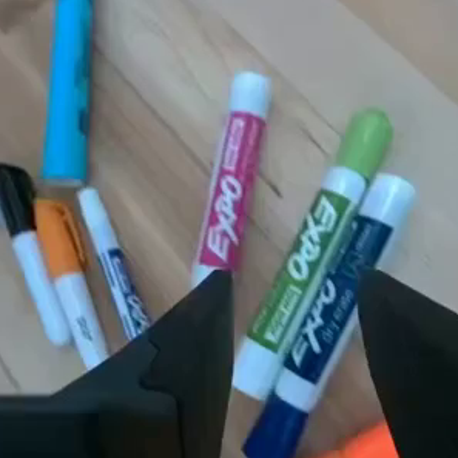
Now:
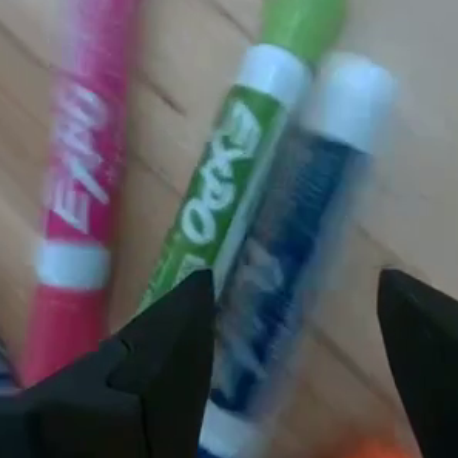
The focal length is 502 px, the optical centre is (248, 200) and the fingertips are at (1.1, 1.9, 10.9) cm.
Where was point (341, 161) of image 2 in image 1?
[379, 233]
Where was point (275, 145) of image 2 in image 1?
[344, 224]
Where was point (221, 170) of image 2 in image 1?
[313, 237]
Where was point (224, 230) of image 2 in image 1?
[313, 272]
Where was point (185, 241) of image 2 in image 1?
[290, 278]
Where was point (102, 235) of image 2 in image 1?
[233, 263]
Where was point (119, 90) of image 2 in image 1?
[249, 179]
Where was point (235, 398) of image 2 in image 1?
[301, 367]
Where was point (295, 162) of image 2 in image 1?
[353, 233]
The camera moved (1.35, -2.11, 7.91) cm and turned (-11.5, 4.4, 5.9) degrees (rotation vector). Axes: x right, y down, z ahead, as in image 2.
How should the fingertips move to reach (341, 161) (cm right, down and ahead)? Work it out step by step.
Same point in image 1: (379, 233)
Lens distortion: small
With the camera's turn undone = (379, 233) rotated by (11.5, -4.4, -5.9) degrees = (337, 121)
Parallax in y = 121 - 161 = -40 px
Pixels from centre = 121 - 200 = -79 px
Depth = (focal length * move down - pixels from centre * move ahead) / parallax = (502 * (-2.11) - (-79) * 7.91) / (-40) = (-1059.22 - (-624.89)) / (-40) = -434.33 / (-40) = 10.9 cm
Right of the camera = (x - centre x) * depth / focal length = (341 - 248) * 10.9 / 502 = 2.0 cm
Down from the camera = (y - centre y) * depth / focal length = (161 - 200) * 10.9 / 502 = -0.8 cm
From the fingertips = (right, down, depth) - fingertips = (2.0, -0.8, 10.9) - (1.1, 1.9, 10.9) = (0.9, -2.7, 0.0) cm
Is that point where the fingertips would close? no
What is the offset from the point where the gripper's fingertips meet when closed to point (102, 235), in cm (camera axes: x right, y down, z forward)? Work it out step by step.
Same point in image 1: (233, 263)
Lens distortion: small
With the camera's turn undone = (233, 263) rotated by (11.5, -4.4, -5.9) degrees = (196, 165)
Parallax in x = 196 - 102 = 94 px
Pixels from centre = 196 - 248 = -52 px
Depth = (focal length * move right - pixels from centre * move ahead) / parallax = (502 * 1.35 - (-52) * 7.91) / 94 = (677.7 - (-411.32)) / 94 = 1089.02 / 94 = 11.6 cm
Right of the camera = (x - centre x) * depth / focal length = (102 - 248) * 11.6 / 502 = -3.4 cm
Down from the camera = (y - centre y) * depth / focal length = (235 - 200) * 11.6 / 502 = 0.8 cm
From the fingertips = (right, down, depth) - fingertips = (-3.4, 0.8, 11.6) - (1.1, 1.9, 10.9) = (-4.5, -1.1, 0.7) cm
Is that point where the fingertips would close? maybe
